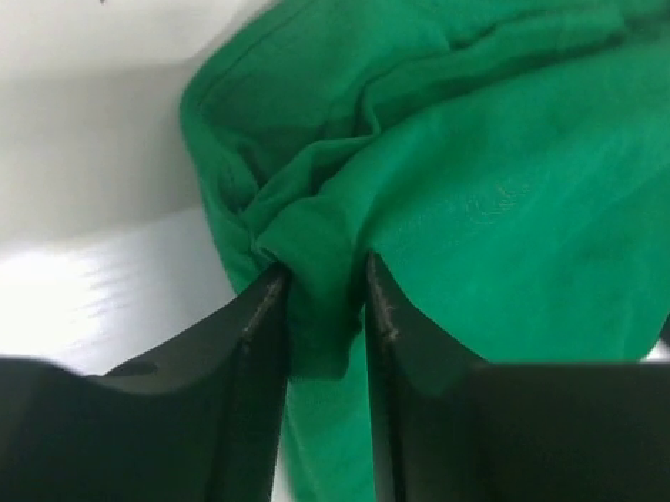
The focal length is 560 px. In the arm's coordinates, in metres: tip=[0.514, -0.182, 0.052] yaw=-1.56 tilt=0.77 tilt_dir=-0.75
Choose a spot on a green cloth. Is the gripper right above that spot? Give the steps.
Green cloth: pixel (485, 111)
Spot straight below the gripper: (327, 261)
Gap right in the image: about 0.068 m
Gap up in the image: about 0.031 m
Image right, in the arm's axes = (cos(yaw), sin(yaw)) = (cos(-1.56), sin(-1.56)) = (0.011, -1.000)
Image up, in the arm's axes = (-sin(yaw), cos(yaw)) = (1.000, 0.011)
Move = gap right * image right + gap up * image up = 0.068 * (0.011, -1.000) + 0.031 * (1.000, 0.011) = (0.032, -0.068) m
Goal = tip + move = (0.514, -0.182) + (0.032, -0.068) = (0.546, -0.250) m
Distance to move = sqrt(0.032^2 + (-0.068)^2) = 0.075 m
Lined up (within 0.02 m)? 0.075 >= 0.02, so no
